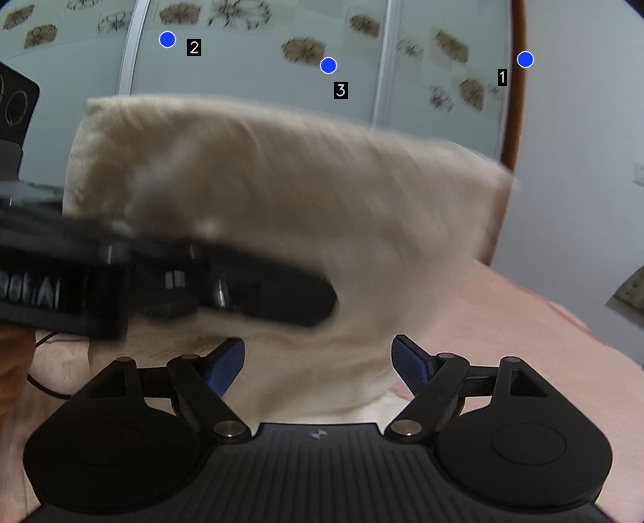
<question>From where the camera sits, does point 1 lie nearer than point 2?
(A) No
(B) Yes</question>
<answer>(A)</answer>
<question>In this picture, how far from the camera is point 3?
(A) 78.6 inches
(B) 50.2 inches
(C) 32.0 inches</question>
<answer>(C)</answer>
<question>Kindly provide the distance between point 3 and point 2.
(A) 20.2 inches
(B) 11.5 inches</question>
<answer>(A)</answer>
